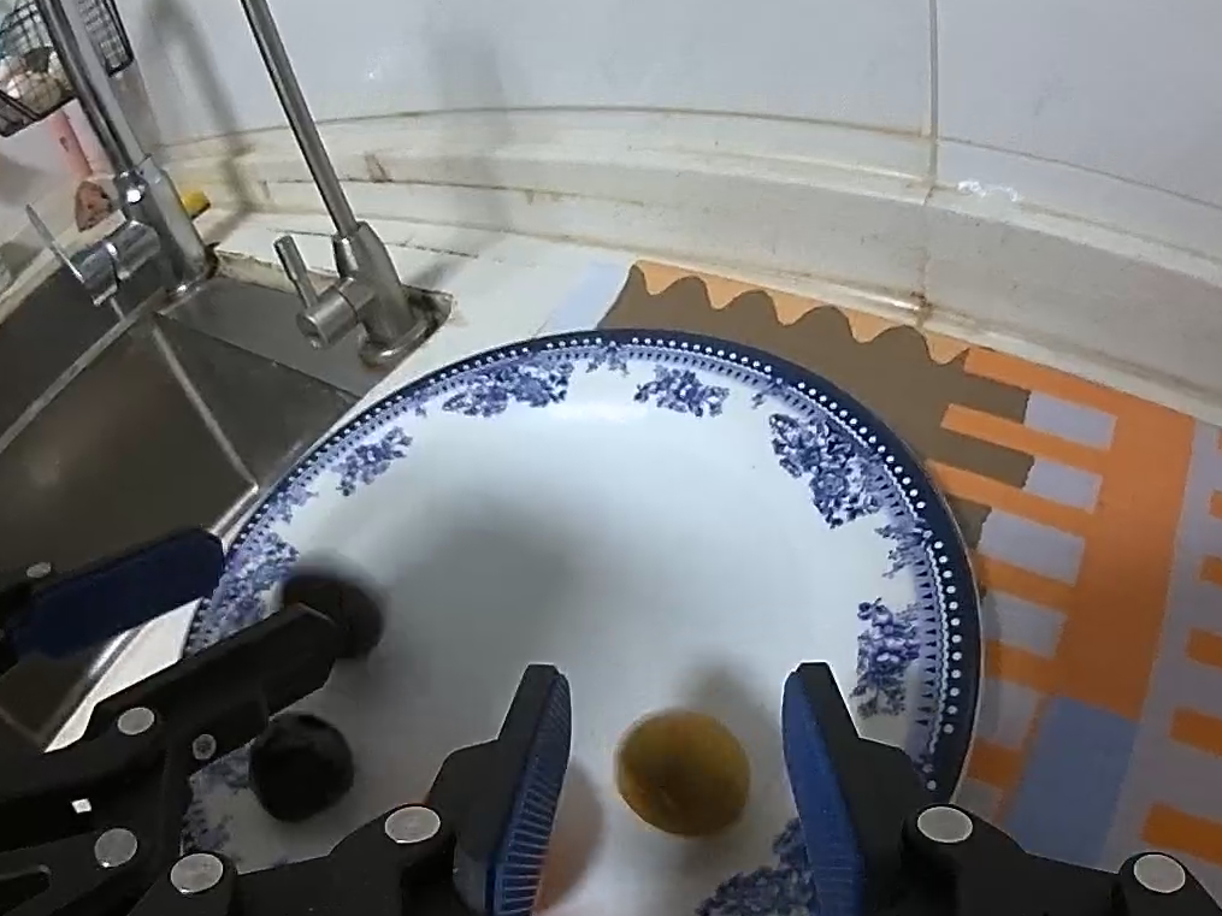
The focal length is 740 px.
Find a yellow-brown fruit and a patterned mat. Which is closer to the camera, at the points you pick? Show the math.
Yellow-brown fruit: at (680, 768), depth ~ 14.1 cm
Patterned mat: at (1208, 572), depth ~ 16.5 cm
Depths: 14.1 < 16.5
Closer: yellow-brown fruit
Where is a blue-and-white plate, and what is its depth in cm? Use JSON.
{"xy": [618, 391], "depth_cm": 23.6}
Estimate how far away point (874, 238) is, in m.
0.251
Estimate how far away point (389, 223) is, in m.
0.390
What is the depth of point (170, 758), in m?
0.094
